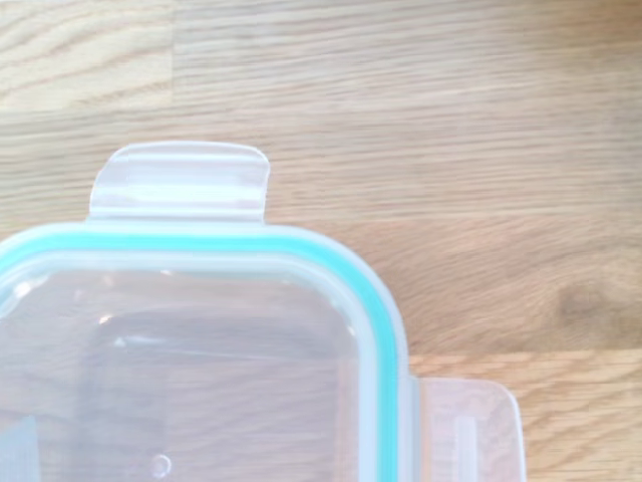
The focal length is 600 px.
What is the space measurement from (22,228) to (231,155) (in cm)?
8.4

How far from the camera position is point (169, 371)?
0.723ft

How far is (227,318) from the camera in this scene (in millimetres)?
223

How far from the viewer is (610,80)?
24.2cm

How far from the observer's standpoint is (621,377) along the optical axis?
0.218 m

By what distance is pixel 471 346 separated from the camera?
22.1cm

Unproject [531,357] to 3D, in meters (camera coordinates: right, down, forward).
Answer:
(0.073, 0.041, 0.220)

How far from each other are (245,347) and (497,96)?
139 mm

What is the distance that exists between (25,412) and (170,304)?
0.207 feet

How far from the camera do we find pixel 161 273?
8.84 inches

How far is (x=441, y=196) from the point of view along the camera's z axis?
0.765ft

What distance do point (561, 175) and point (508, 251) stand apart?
0.122 feet

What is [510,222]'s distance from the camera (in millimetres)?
231

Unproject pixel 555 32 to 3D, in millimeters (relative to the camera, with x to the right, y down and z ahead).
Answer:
(92, -86, 246)

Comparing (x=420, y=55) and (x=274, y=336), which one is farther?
(x=420, y=55)

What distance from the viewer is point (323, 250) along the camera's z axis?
228 millimetres

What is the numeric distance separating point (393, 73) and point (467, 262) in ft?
0.269

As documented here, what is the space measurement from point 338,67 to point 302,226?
0.222ft

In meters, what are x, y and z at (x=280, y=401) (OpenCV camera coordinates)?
(-0.018, 0.056, 0.218)

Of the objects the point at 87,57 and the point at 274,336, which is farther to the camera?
the point at 87,57

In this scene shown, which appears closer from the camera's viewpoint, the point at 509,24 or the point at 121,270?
the point at 121,270
